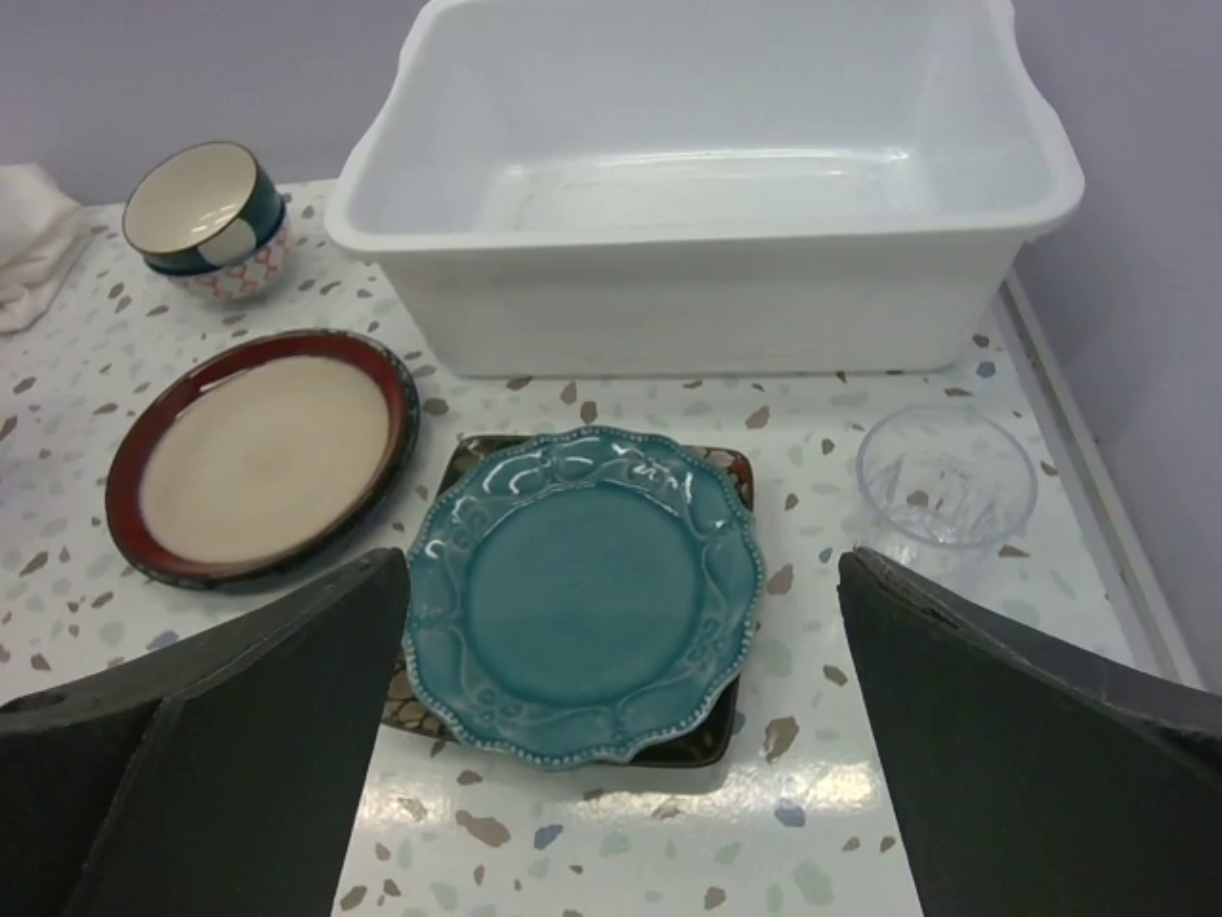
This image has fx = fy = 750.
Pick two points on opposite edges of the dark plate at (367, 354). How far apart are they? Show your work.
True span ≈ 20.7 cm
Opposite edges: (115, 539), (409, 376)
Span in the image = √((409 - 115)² + (539 - 376)²) = 336 px
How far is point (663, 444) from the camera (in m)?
0.46
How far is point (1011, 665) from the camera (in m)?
0.09
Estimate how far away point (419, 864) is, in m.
0.37
